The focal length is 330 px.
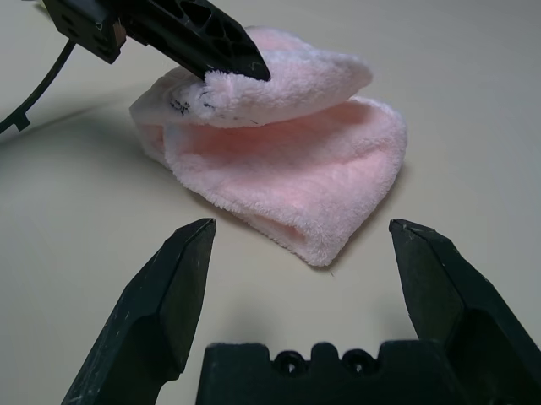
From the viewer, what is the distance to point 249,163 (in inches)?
8.47

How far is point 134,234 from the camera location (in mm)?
188

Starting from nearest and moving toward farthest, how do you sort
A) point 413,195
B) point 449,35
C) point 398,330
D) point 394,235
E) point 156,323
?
point 156,323 → point 394,235 → point 398,330 → point 413,195 → point 449,35

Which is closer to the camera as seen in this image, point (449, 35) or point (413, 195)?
point (413, 195)

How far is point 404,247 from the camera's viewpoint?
111 mm

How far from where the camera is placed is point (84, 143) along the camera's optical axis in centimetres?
24.3

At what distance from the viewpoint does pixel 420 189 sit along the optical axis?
23.7 cm

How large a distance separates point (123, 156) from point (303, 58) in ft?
0.461

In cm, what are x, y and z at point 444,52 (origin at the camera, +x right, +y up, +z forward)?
(24.5, 21.0, 45.2)

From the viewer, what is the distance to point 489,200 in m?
0.235

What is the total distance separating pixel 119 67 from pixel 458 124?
334mm

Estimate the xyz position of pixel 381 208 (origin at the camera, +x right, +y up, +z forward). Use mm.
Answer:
(76, -3, 219)

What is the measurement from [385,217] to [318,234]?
0.189ft

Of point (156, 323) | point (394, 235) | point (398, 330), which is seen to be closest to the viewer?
point (156, 323)

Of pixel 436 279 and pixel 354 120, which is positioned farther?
pixel 354 120

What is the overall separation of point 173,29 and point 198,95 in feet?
0.110

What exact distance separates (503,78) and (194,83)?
1.334 feet

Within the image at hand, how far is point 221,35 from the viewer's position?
16.1 cm

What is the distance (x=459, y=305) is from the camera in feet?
0.257

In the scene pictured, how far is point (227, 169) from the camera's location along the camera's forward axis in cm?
21.1

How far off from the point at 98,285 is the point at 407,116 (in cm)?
28.9

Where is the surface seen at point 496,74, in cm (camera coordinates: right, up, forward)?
(28.9, 16.3, 41.1)

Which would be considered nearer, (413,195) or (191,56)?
(191,56)
